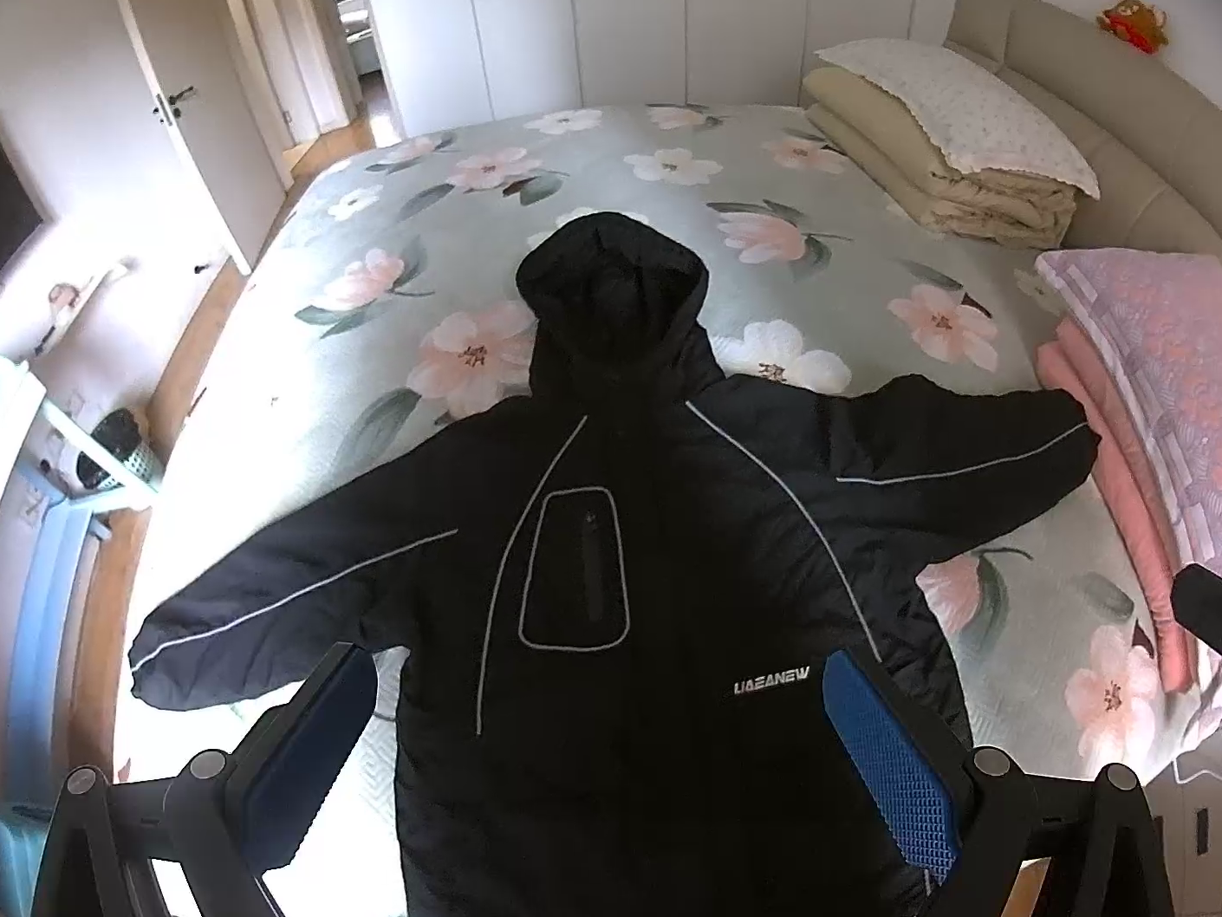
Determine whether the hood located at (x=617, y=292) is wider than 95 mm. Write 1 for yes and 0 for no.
1

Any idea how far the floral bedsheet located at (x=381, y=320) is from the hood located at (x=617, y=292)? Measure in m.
Approx. 0.379 m.

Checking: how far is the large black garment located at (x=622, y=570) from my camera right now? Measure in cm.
Approx. 53.5 cm.

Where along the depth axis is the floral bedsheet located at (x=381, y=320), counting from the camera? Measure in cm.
Approx. 77.7 cm.

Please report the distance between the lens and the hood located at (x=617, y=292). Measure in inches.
Approx. 28.1 in.

